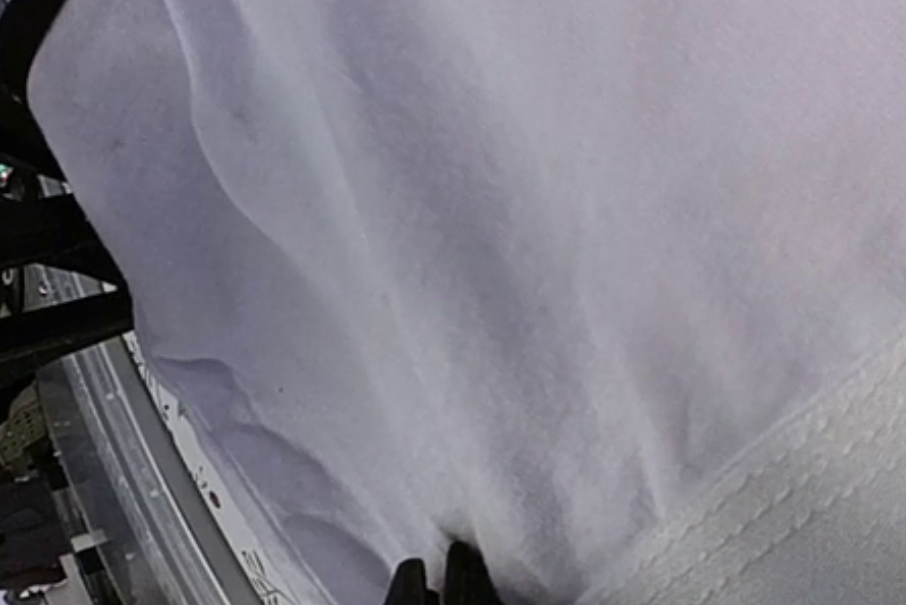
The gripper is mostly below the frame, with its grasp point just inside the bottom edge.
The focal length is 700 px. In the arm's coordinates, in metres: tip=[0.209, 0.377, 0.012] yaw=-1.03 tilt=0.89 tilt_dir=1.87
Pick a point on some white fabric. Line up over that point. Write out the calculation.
White fabric: at (542, 121)
Where the gripper would land: (450, 582)
Error right in the image ≈ 0.014 m
Error up in the image ≈ 0.068 m
Image right, in the arm's axes = (cos(yaw), sin(yaw)) = (cos(-1.03), sin(-1.03)) = (0.515, -0.857)
Image up, in the arm's axes = (-sin(yaw), cos(yaw)) = (0.857, 0.515)
Move = error right · image right + error up · image up = 0.014 · (0.515, -0.857) + 0.068 · (0.857, 0.515) = (0.065, 0.023) m
Goal = tip + move = (0.209, 0.377) + (0.065, 0.023) = (0.274, 0.400) m
Distance to move = √(0.065² + 0.023²) = 0.069 m
Lined up before the move (within 0.02 m)? 0.069 ≥ 0.02, so no
